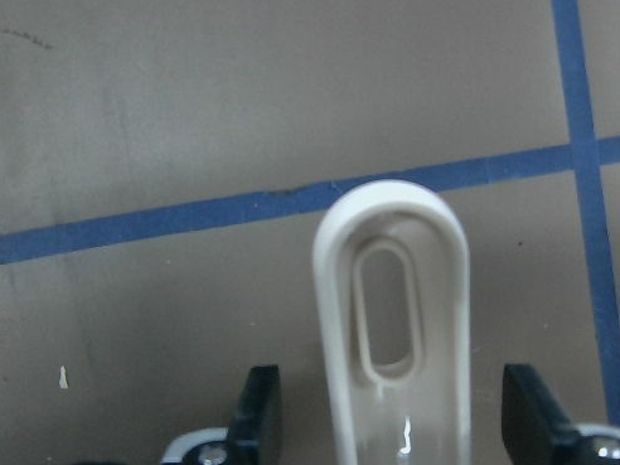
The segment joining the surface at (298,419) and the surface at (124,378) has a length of 6.3 cm.
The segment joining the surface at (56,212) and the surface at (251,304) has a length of 7.4 cm.
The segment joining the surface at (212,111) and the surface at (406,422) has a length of 12.7 cm.
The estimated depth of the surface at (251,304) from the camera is 21.2 cm.
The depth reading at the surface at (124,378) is 21.3 cm.
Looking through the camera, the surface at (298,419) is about 21.4 cm away.
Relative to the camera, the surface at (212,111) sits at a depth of 21.0 cm.
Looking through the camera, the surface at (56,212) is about 21.1 cm away.
